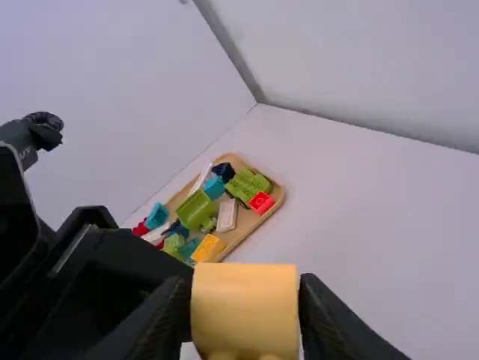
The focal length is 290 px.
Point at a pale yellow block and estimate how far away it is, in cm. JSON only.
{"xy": [243, 304], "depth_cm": 8.5}
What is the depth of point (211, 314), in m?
0.09
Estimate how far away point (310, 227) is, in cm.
41.2
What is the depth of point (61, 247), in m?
0.12
